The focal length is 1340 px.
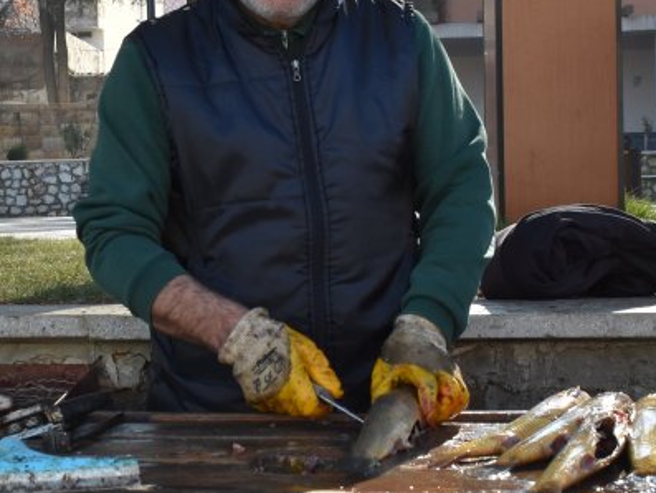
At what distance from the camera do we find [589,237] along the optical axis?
510cm

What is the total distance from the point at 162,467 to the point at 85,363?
207cm

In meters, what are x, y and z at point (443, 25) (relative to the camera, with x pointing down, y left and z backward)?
(-5.99, -3.10, -37.17)

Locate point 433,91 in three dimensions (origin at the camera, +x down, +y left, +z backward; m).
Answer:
(-0.35, -0.24, -3.12)

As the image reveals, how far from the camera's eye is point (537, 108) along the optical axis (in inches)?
317

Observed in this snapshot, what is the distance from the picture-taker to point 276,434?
116 inches

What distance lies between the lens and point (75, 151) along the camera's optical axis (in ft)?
106

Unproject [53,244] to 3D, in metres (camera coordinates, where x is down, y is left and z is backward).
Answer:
(-0.02, 2.06, -9.95)

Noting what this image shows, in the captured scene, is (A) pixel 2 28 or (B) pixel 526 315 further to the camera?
(A) pixel 2 28

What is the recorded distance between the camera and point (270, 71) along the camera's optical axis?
10.0 feet

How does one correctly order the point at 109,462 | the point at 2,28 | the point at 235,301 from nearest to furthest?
the point at 109,462, the point at 235,301, the point at 2,28

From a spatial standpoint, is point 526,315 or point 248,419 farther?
point 526,315

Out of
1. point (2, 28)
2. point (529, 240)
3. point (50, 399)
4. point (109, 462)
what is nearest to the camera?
point (109, 462)

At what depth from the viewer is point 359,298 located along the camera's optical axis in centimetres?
316

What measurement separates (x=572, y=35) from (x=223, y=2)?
5.25 metres

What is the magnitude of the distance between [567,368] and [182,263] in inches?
72.6

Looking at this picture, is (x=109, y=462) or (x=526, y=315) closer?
(x=109, y=462)

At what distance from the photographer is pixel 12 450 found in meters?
2.63

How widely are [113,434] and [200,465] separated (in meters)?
0.40

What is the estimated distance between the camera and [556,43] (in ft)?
26.5

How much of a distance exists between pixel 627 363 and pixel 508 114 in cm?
361

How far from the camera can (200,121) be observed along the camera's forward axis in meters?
3.00

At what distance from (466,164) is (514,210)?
4926 millimetres
